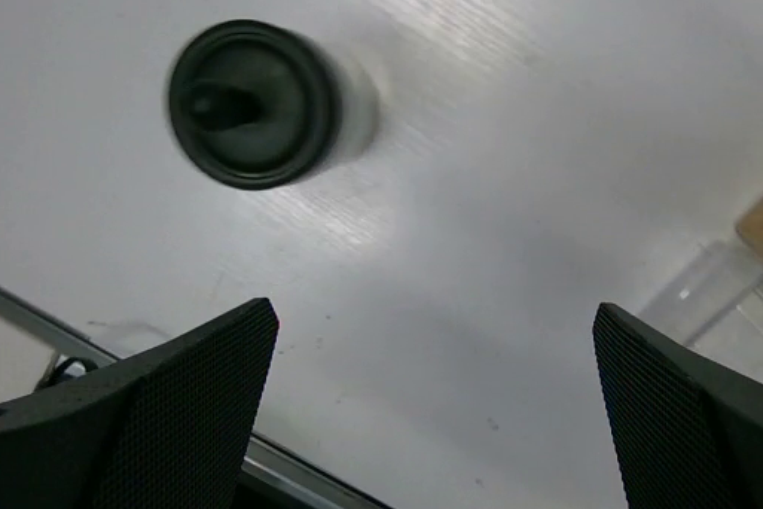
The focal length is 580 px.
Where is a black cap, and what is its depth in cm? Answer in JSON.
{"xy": [253, 100], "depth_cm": 19.5}
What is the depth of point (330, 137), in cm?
21.1
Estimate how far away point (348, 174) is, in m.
0.317
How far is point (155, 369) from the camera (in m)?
0.097
